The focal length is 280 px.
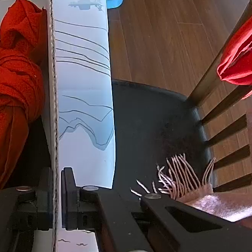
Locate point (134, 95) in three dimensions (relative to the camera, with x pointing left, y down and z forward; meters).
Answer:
(-0.018, -0.062, 0.575)

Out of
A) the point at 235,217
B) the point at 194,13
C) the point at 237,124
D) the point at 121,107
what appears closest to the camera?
the point at 235,217

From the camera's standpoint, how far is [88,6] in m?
0.28

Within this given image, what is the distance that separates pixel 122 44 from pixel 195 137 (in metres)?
0.72

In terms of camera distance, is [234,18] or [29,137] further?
[234,18]

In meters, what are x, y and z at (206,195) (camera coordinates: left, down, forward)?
(-0.148, 0.123, 0.485)

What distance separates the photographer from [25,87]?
0.578ft

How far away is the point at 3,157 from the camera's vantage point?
0.543 feet

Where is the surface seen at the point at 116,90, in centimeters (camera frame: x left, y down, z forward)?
(1.8, -6.9, 56.5)

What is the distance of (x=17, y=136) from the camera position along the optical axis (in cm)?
17.2

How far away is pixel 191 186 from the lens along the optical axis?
0.53 m

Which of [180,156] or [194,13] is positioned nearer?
[180,156]

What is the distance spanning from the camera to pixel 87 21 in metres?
0.27

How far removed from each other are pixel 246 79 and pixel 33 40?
0.34m

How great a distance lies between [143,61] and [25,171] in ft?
3.35

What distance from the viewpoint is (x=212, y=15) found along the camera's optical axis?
1363mm

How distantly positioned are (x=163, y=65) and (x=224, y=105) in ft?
2.19

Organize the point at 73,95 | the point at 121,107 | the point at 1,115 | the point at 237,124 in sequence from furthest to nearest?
the point at 121,107
the point at 237,124
the point at 73,95
the point at 1,115

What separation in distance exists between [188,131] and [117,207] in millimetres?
511

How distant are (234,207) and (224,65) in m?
0.22

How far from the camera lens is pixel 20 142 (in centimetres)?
17.5

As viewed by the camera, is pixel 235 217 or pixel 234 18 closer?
pixel 235 217

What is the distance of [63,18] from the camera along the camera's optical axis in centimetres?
26.4
